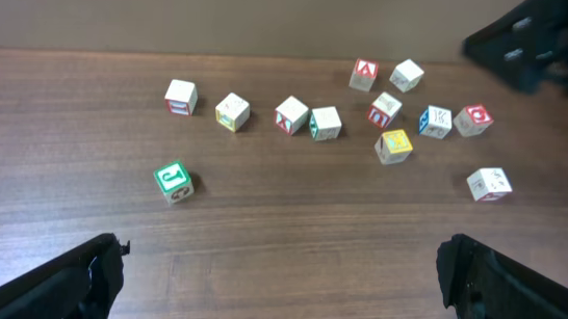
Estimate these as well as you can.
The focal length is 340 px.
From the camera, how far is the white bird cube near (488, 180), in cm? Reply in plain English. Looking through the camera, the white bird cube near (488, 180) is about 38.8 cm away.
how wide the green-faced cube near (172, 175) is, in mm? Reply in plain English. The green-faced cube near (172, 175) is approximately 30 mm in width.
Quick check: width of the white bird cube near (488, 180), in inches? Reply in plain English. Edge to edge, the white bird cube near (488, 180) spans 1.6 in.
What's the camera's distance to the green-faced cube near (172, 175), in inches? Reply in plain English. The range from the camera to the green-faced cube near (172, 175) is 13.9 in.
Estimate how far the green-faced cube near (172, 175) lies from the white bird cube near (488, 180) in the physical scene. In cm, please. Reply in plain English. The vector from the white bird cube near (488, 180) to the green-faced cube near (172, 175) has a length of 35.5 cm.
